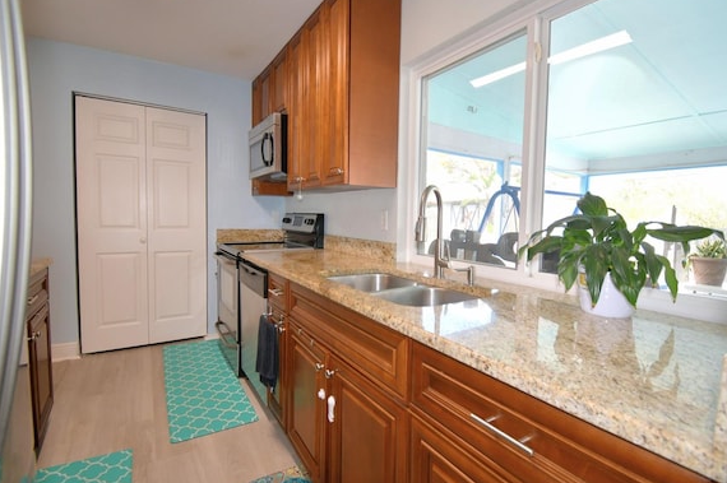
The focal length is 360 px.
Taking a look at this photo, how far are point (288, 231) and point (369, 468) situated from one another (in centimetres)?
253

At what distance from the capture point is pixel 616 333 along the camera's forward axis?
0.88 m

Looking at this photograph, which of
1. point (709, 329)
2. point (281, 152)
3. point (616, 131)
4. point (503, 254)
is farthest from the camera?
point (281, 152)

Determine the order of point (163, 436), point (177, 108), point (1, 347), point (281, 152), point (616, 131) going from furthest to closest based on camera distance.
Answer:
1. point (177, 108)
2. point (281, 152)
3. point (163, 436)
4. point (616, 131)
5. point (1, 347)

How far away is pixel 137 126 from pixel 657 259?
3629mm

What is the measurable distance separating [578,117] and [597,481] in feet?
4.02

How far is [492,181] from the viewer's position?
66.5 inches

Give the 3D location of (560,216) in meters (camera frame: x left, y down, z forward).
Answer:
(-0.79, -0.10, 1.40)

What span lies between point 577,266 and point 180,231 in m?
3.27

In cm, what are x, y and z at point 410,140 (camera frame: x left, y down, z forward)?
(-28, -59, 209)

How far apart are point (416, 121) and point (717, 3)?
1.31 m

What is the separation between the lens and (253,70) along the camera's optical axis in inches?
127

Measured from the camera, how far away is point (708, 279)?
101 cm

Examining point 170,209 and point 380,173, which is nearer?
point 380,173

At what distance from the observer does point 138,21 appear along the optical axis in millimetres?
2458

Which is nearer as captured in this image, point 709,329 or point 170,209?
point 709,329

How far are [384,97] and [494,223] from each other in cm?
94

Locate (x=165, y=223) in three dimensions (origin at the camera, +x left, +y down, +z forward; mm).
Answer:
(1754, -162, 3298)

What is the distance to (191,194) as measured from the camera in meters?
3.37

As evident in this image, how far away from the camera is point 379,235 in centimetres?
229

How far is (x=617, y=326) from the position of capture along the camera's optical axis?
935 millimetres

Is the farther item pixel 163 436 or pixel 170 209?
pixel 170 209

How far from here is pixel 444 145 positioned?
78.0 inches
